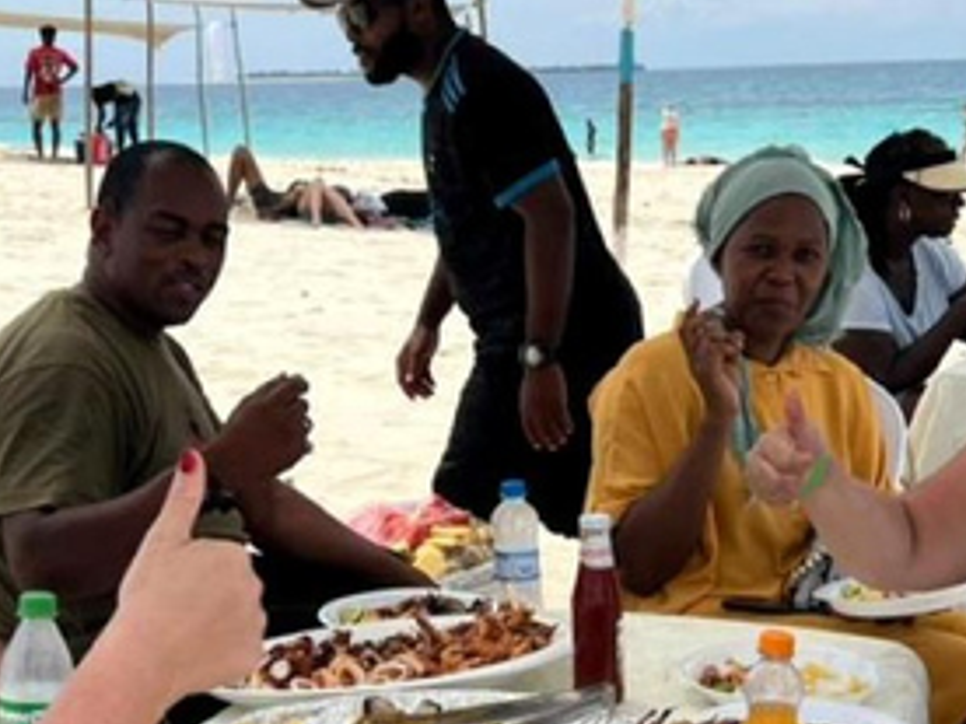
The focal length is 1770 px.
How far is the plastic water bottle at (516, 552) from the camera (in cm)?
364.1
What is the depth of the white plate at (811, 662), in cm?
317.2
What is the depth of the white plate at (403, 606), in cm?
359.4
